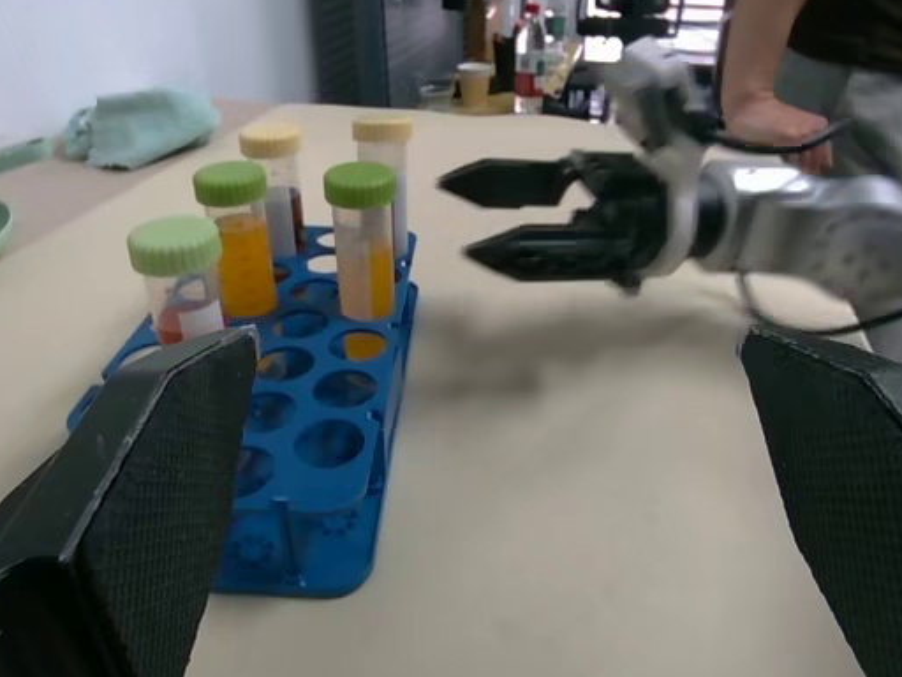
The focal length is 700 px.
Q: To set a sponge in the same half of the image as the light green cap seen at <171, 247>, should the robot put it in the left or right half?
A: left
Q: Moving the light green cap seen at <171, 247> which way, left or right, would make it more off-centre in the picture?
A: left
